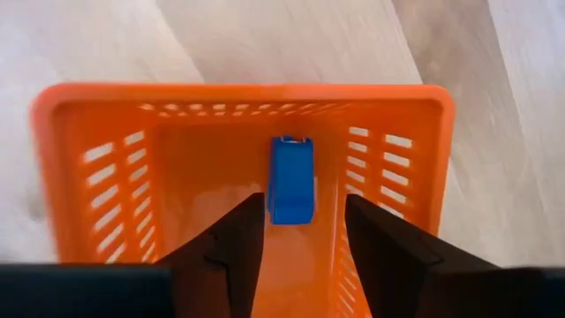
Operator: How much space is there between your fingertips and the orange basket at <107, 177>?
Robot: 7 cm
